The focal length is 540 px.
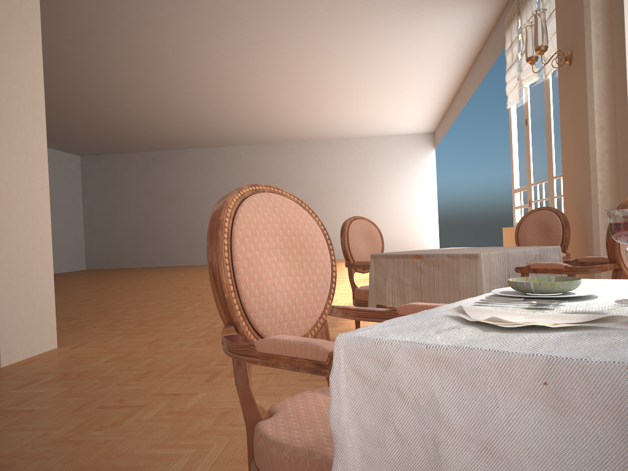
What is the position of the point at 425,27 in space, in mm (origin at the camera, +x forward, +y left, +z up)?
(8544, -1749, 3375)

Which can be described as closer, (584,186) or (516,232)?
(584,186)

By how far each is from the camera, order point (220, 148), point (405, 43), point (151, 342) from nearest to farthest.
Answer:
point (151, 342)
point (405, 43)
point (220, 148)

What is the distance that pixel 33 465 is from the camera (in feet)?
6.60

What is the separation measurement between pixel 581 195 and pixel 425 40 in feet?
20.5

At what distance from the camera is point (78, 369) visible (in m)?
3.56

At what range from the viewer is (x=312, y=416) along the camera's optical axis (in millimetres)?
1108

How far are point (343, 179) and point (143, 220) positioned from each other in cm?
710

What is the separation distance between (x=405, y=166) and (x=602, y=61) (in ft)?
47.5

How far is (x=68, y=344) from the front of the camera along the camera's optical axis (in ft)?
14.7

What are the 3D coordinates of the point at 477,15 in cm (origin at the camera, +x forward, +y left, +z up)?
(817, -246, 340)

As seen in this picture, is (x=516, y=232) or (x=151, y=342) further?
(x=151, y=342)

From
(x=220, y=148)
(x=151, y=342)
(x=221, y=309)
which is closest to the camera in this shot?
(x=221, y=309)

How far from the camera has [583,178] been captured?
363 cm

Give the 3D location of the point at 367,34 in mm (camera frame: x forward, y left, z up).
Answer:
(8744, -853, 3336)

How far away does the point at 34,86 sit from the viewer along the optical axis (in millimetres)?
4223

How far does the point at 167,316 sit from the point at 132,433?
3704mm

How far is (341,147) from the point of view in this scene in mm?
18050

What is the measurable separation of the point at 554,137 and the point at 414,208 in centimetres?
1212

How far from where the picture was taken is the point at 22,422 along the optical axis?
2.51 metres

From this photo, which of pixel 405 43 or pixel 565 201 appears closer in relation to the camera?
pixel 565 201

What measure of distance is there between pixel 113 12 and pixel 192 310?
14.2 ft

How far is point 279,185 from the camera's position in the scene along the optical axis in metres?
18.3
